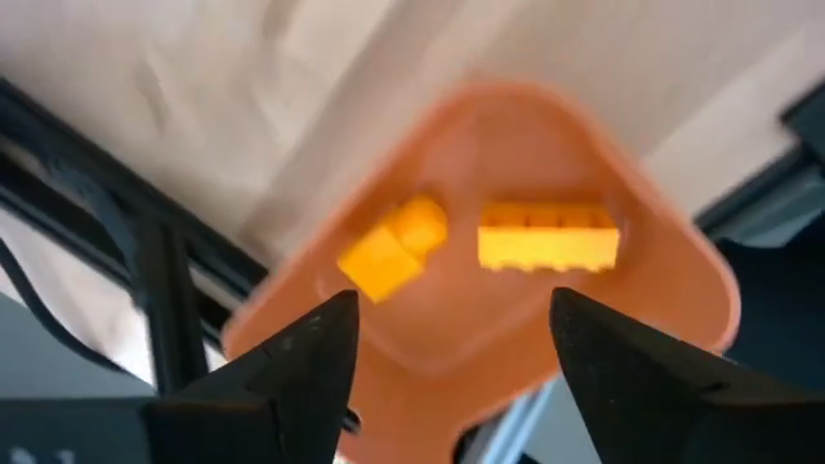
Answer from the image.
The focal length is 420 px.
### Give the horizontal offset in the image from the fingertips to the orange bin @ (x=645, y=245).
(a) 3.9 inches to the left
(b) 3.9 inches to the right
(b) 3.9 inches to the right

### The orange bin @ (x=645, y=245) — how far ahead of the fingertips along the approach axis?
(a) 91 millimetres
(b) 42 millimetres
(a) 91 millimetres

